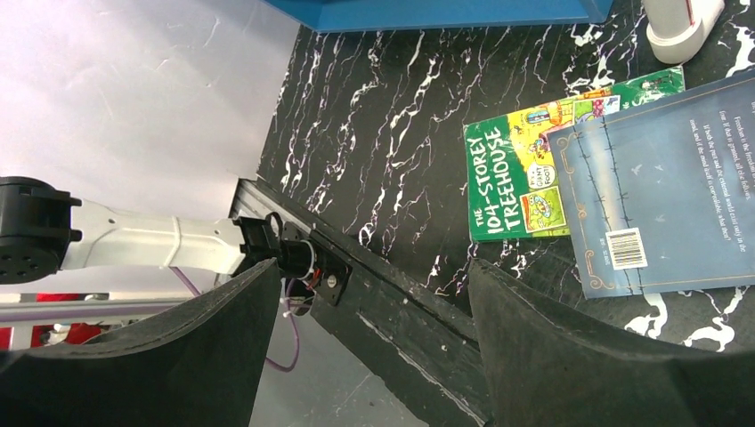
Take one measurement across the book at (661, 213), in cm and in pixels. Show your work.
Physical size ≈ 14.4 cm
Endpoints: (651, 103), (669, 291)
Apparent size = √((669 − 651)² + (291 − 103)²) = 189 px
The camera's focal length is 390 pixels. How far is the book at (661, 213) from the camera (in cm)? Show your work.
Depth = focal length × physical size / apparent size = 390 × 14.4 / 189 = 29.7 cm
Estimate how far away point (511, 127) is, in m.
0.40
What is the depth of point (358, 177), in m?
0.60
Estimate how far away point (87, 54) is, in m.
0.61
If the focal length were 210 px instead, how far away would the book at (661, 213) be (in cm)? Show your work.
Depth = focal length × physical size / apparent size = 210 × 14.4 / 189 = 16.0 cm
